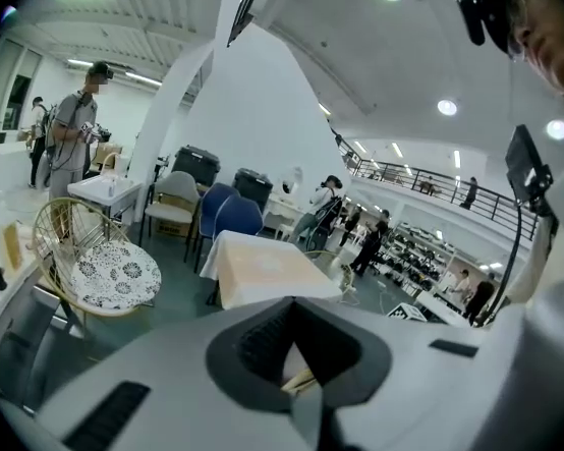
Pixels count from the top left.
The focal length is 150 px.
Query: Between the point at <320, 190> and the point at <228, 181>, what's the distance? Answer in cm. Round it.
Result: 157 centimetres
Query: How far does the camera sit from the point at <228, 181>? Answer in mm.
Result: 2543 millimetres
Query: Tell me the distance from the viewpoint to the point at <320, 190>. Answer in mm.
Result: 1972 millimetres
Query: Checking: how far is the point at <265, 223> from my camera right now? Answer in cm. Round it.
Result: 291 centimetres
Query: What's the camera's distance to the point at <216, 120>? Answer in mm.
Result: 2070 millimetres
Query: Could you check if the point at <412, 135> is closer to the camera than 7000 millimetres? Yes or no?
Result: yes
